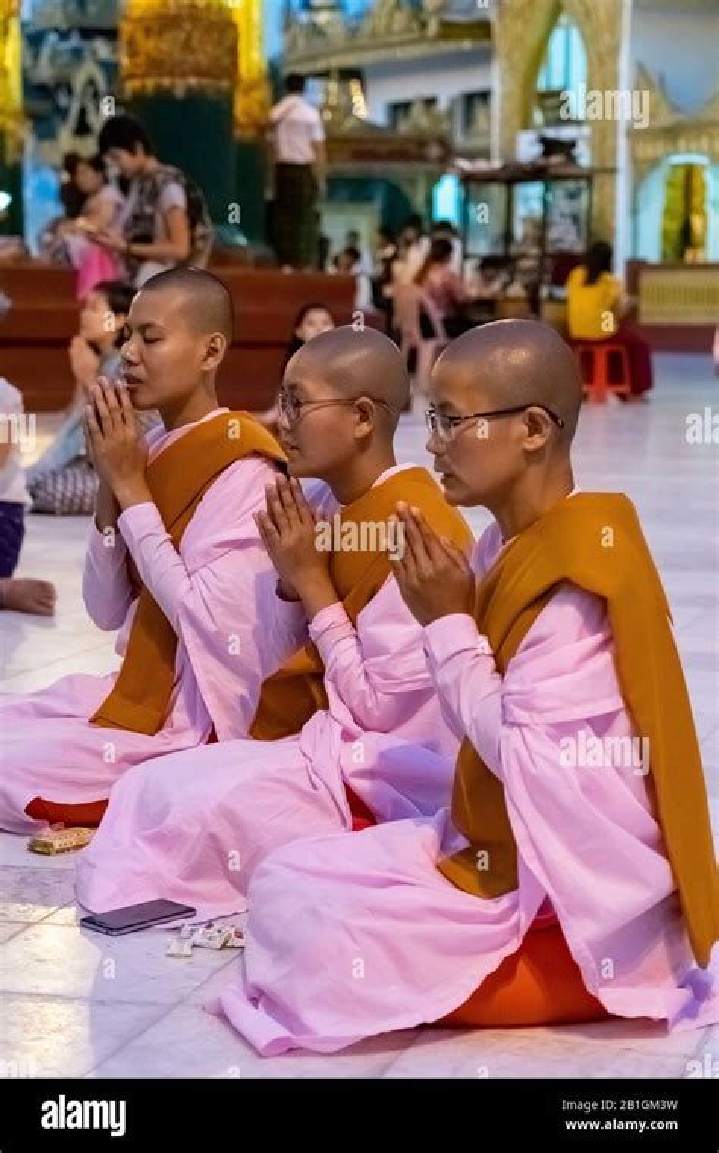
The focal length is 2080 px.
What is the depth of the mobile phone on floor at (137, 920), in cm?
395.1
